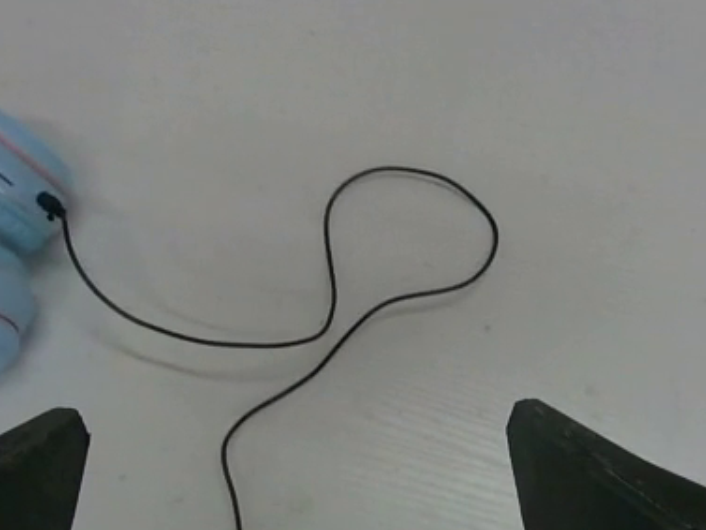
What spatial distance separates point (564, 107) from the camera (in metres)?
0.45

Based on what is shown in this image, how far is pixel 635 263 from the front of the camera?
1.323ft

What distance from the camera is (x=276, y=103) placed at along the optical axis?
45.9 centimetres

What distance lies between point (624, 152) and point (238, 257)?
0.23 metres

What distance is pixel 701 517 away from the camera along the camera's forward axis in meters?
0.09

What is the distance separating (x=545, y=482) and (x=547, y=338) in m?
0.27

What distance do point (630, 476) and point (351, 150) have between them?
14.03 inches

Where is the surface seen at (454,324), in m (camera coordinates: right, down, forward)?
(0.053, 0.032, 0.393)

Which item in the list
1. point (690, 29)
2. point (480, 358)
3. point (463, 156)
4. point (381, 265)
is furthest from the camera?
point (690, 29)

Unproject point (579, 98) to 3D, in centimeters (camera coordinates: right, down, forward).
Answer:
(13.3, -9.7, 44.9)

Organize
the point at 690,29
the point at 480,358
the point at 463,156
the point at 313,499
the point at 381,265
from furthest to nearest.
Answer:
the point at 690,29 → the point at 463,156 → the point at 381,265 → the point at 480,358 → the point at 313,499

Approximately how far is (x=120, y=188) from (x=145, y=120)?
4.8cm

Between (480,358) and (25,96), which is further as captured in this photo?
(25,96)

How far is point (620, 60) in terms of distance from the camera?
1.505 feet

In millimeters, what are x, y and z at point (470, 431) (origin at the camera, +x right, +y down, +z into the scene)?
(59, 84, 369)

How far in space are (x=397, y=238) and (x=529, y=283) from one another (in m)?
0.07

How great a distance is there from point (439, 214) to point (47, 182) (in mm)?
210

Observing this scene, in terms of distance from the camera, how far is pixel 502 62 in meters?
0.46

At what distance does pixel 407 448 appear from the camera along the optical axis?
367 mm

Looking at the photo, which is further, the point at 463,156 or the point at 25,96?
the point at 25,96

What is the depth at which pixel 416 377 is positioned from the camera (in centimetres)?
38.2

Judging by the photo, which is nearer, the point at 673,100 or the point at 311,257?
the point at 311,257

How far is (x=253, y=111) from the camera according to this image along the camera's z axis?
0.46 m
